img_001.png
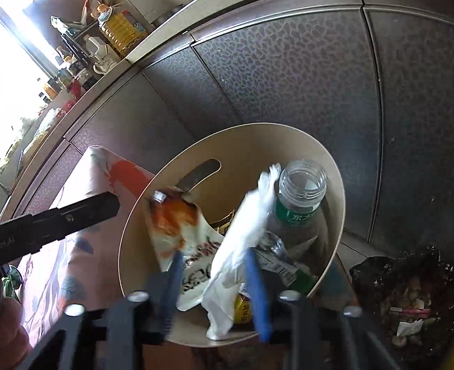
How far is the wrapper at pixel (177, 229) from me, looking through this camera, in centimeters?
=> The wrapper at pixel (177, 229) sits about 20.3 centimeters away.
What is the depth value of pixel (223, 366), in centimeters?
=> 24.2 centimeters or so.
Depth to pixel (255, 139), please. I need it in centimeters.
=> Somewhere near 22.5 centimeters.
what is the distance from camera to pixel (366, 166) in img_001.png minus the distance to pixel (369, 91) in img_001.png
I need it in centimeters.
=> 12.2 centimeters more distance.
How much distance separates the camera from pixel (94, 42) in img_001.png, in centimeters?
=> Close to 74.8 centimeters.
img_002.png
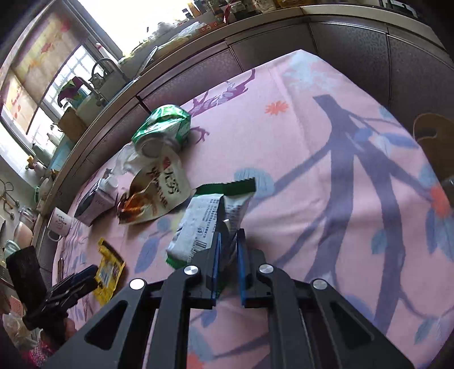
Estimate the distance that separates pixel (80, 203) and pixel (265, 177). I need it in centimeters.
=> Roughly 35.0 centimeters.
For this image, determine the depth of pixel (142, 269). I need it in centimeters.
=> Close to 16.3 centimeters.
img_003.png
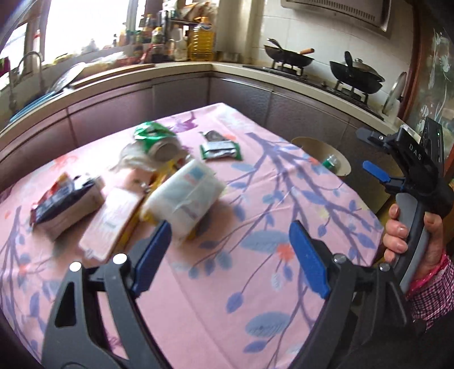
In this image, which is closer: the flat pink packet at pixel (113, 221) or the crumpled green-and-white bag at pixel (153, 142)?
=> The flat pink packet is closest.
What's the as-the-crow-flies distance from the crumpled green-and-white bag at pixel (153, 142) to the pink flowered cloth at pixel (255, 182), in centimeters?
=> approx 18.9 centimeters
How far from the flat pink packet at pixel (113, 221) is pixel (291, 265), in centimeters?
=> It comes to 23.8 centimeters.
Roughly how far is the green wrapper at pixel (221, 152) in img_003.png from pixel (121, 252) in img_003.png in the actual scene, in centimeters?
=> Around 24.9 centimeters, point to point.
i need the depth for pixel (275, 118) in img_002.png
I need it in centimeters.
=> Estimated at 18.4 centimeters.
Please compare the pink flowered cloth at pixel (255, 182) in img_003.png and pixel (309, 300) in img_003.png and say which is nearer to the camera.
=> Pretty sure it's pixel (309, 300) in img_003.png.
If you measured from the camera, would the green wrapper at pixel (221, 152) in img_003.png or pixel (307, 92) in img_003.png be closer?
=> the green wrapper at pixel (221, 152) in img_003.png
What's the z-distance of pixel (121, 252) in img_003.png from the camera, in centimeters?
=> Somewhere near 17.7 centimeters.
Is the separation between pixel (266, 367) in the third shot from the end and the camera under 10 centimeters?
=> no
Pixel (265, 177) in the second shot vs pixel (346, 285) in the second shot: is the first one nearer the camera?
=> no
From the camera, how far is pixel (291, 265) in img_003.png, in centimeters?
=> Roughly 20.1 centimeters.
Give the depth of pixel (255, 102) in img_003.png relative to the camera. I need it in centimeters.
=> Somewhere near 81.4 centimeters.
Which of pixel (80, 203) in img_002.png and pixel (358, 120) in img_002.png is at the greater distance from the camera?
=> Pixel (80, 203) in img_002.png is further.
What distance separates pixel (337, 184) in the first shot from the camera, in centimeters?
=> Maybe 13.6 centimeters.
